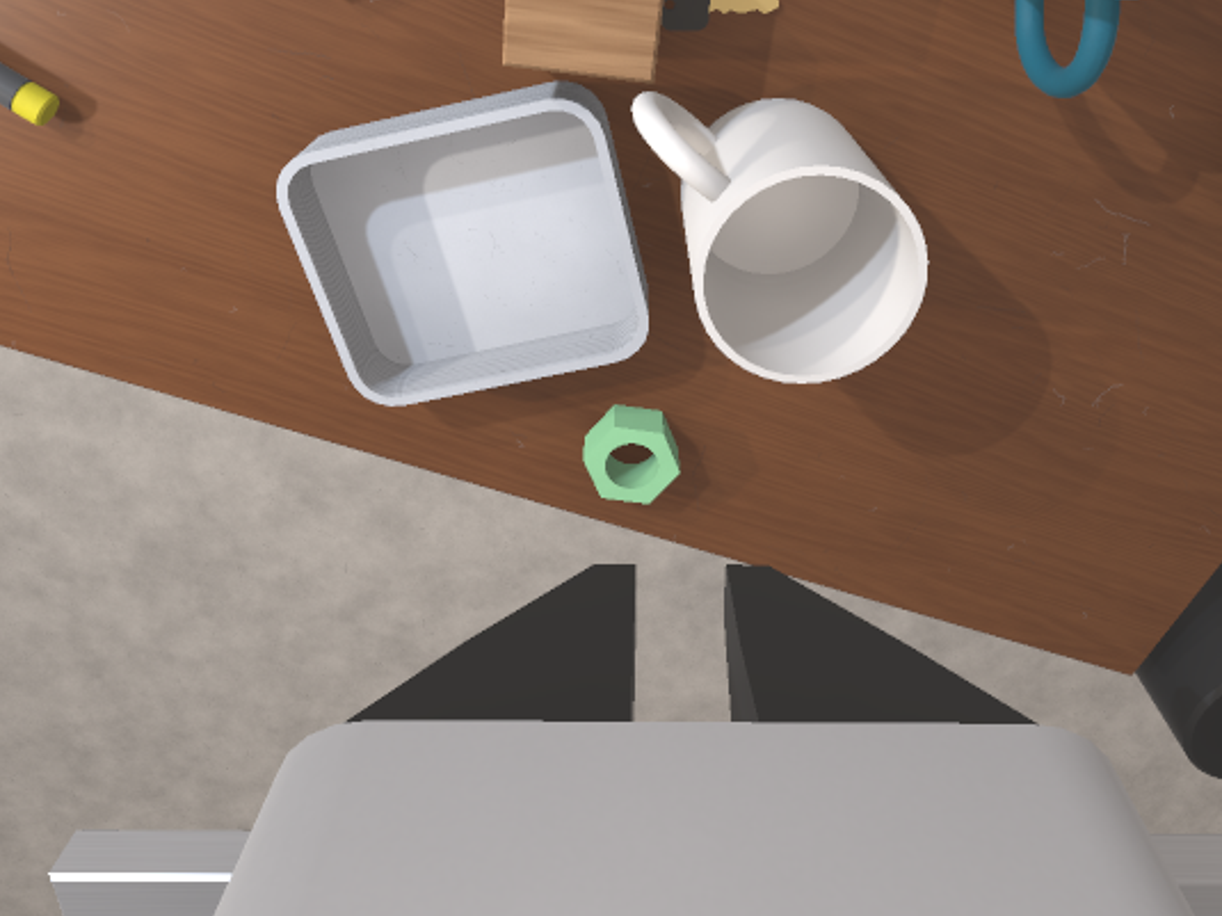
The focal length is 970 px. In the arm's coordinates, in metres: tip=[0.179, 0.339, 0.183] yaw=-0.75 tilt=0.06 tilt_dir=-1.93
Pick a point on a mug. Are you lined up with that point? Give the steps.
Mug: pixel (791, 243)
Where the gripper would land: (649, 133)
Error right in the picture ≈ 0.061 m
Error up in the picture ≈ -0.045 m
Picture right, in the arm's axes = (cos(yaw), sin(yaw)) = (cos(-0.75), sin(-0.75)) = (0.732, -0.682)
Picture up, in the arm's axes = (-sin(yaw), cos(yaw)) = (0.682, 0.732)
Move = error right × picture right + error up × picture up = 0.061 × (0.732, -0.682) + (-0.045) × (0.682, 0.732) = (0.014, -0.075) m
Goal = tip + move = (0.179, 0.339) + (0.014, -0.075) = (0.193, 0.264) m
Length of the move = √(0.014² + (-0.075)²) = 0.076 m
Lined up (within 0.02 m)? 0.076 ≥ 0.02, so no
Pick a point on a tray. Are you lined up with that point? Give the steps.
Tray: pixel (469, 243)
Where the gripper would land: (649, 133)
Error right in the picture ≈ -0.075 m
Error up in the picture ≈ -0.045 m
Picture right, in the arm's axes = (cos(yaw), sin(yaw)) = (cos(-0.75), sin(-0.75)) = (0.732, -0.682)
Picture up, in the arm's axes = (-sin(yaw), cos(yaw)) = (0.682, 0.732)
Move = error right × picture right + error up × picture up = -0.075 × (0.732, -0.682) + (-0.045) × (0.682, 0.732) = (-0.086, 0.018) m
Goal = tip + move = (0.179, 0.339) + (-0.086, 0.018) = (0.093, 0.357) m
Length of the move = √((-0.086)² + 0.018²) = 0.088 m
Lined up (within 0.02 m)? 0.088 ≥ 0.02, so no
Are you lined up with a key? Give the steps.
Key: pixel (702, 3)
Where the gripper would land: (649, 133)
Error right in the picture ≈ 0.019 m
Error up in the picture ≈ 0.050 m
Picture right, in the arm's axes = (cos(yaw), sin(yaw)) = (cos(-0.75), sin(-0.75)) = (0.732, -0.682)
Picture up, in the arm's axes = (-sin(yaw), cos(yaw)) = (0.682, 0.732)
Move = error right × picture right + error up × picture up = 0.019 × (0.732, -0.682) + 0.050 × (0.682, 0.732) = (0.048, 0.024) m
Goal = tip + move = (0.179, 0.339) + (0.048, 0.024) = (0.227, 0.363) m
Length of the move = √(0.048² + 0.024²) = 0.054 m
Lined up (within 0.02 m)? 0.054 ≥ 0.02, so no
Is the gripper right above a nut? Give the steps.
Nut: pixel (631, 473)
Where the gripper would land: (649, 133)
Error right in the picture ≈ -0.007 m
Error up in the picture ≈ -0.158 m
Picture right, in the arm's axes = (cos(yaw), sin(yaw)) = (cos(-0.75), sin(-0.75)) = (0.732, -0.682)
Picture up, in the arm's axes = (-sin(yaw), cos(yaw)) = (0.682, 0.732)
Move = error right × picture right + error up × picture up = -0.007 × (0.732, -0.682) + (-0.158) × (0.682, 0.732) = (-0.113, -0.111) m
Goal = tip + move = (0.179, 0.339) + (-0.113, -0.111) = (0.066, 0.228) m
Length of the move = √((-0.113)² + (-0.111)²) = 0.158 m
Lined up (within 0.02 m)? 0.158 ≥ 0.02, so no
